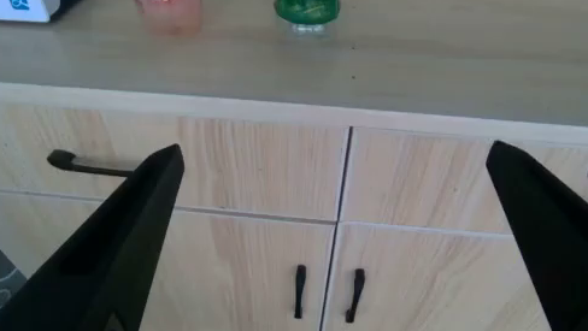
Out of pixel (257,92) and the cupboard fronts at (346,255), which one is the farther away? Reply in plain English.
The cupboard fronts at (346,255), it's more distant.
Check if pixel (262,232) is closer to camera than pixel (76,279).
No.
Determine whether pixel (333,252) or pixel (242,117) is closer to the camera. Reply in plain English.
That would be pixel (242,117).
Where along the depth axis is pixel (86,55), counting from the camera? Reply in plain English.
I'd estimate 0.393 meters.
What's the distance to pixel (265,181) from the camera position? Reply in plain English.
Somewhere near 0.410 meters.
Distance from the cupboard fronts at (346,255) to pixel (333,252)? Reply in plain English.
About 0.018 meters.
